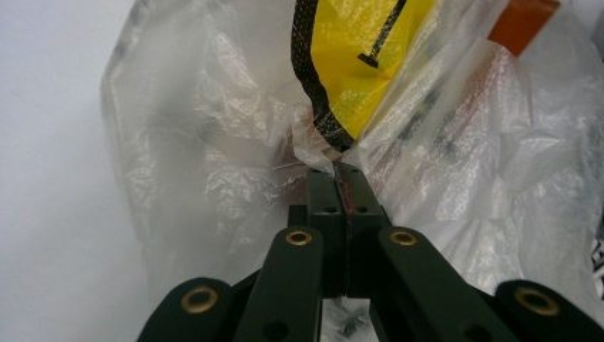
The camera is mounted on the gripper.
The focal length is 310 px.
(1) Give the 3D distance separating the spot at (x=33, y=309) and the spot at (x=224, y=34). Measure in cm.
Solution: 15.5
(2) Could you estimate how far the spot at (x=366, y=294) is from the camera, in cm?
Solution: 8.0
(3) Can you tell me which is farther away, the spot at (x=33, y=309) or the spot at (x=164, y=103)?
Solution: spot at (x=164, y=103)
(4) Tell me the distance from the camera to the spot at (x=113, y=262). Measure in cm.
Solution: 13.1
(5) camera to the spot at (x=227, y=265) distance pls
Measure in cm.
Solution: 13.3
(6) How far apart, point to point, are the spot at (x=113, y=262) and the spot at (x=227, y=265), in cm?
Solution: 4.8
